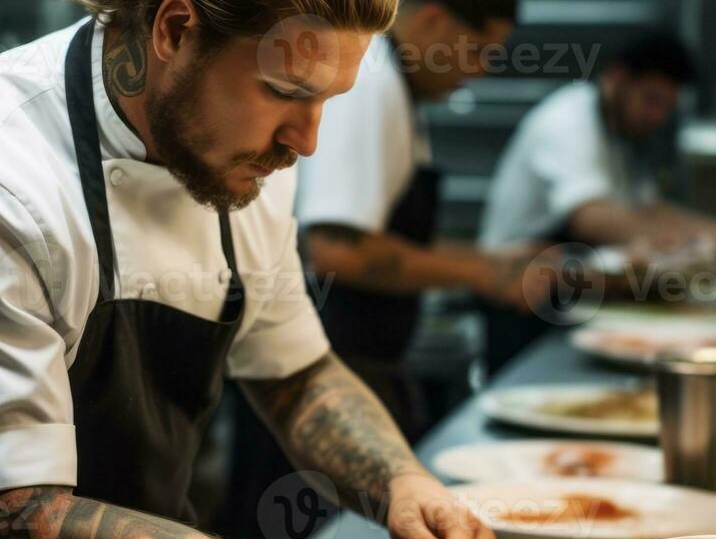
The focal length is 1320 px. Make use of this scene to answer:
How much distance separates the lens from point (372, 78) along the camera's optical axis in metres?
3.19

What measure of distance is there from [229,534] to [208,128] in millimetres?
2364

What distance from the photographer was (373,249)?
321cm

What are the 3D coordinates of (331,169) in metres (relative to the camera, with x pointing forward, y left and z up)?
(3.16, 0.06, 0.24)

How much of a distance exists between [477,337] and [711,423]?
11.9 feet

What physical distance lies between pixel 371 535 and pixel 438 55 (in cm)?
179

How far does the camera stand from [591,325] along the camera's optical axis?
3.66m

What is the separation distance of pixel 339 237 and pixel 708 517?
1.54 m

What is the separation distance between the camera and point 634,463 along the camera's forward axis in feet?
7.25

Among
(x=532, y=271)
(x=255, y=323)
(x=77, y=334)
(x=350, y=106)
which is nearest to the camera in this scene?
(x=77, y=334)

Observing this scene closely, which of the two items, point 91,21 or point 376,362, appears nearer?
point 91,21

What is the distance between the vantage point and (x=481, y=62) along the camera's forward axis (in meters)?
3.44

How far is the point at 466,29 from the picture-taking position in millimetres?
3309

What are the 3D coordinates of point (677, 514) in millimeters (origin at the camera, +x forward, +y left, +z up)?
(1832, -438, -337)

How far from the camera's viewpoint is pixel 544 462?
86.6 inches

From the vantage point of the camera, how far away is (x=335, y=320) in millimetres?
3447

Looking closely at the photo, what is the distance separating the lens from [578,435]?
8.28 ft

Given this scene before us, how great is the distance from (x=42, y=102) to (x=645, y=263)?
9.46ft

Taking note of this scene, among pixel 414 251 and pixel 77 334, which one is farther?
pixel 414 251

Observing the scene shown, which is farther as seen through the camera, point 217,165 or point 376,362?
point 376,362

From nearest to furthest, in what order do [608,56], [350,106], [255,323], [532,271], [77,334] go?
[77,334], [255,323], [350,106], [532,271], [608,56]

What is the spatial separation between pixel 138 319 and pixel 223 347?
0.19 metres

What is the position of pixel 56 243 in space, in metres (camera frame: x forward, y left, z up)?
(1.33, 0.31, 0.03)
